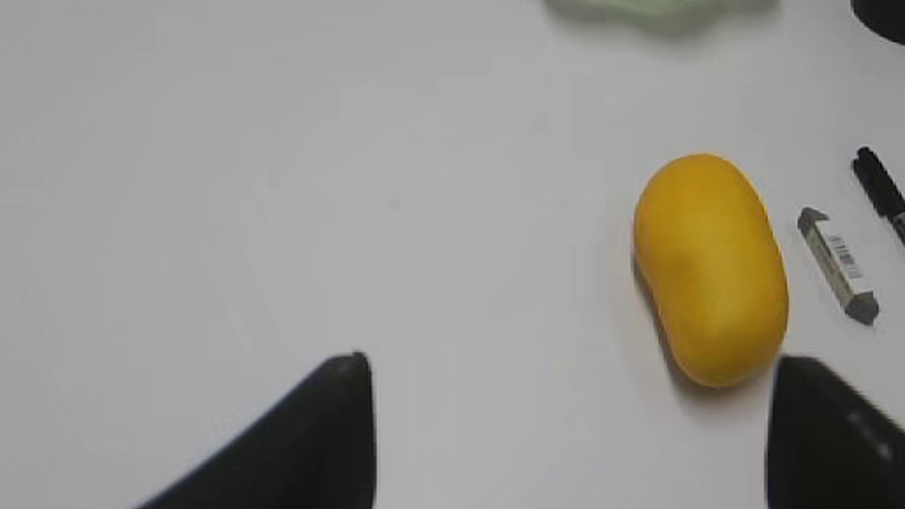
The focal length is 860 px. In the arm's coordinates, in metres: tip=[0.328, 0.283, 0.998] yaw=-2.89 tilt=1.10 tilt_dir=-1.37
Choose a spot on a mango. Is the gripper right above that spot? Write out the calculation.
Mango: at (708, 266)
Spot straight below the gripper: below the picture
Error right in the picture ≈ 0.083 m
Error up in the picture ≈ 0.171 m
Picture right, in the arm's axes = (cos(yaw), sin(yaw)) = (cos(-2.89), sin(-2.89)) = (-0.969, -0.249)
Picture up, in the arm's axes = (-sin(yaw), cos(yaw)) = (0.249, -0.969)
Move = error right × picture right + error up × picture up = 0.083 × (-0.969, -0.249) + 0.171 × (0.249, -0.969) = (-0.038, -0.186) m
Goal = tip + move = (0.328, 0.283) + (-0.038, -0.186) = (0.290, 0.097) m
Length of the move = √((-0.038)² + (-0.186)²) = 0.190 m
Lined up (within 0.02 m)? 0.190 ≥ 0.02, so no
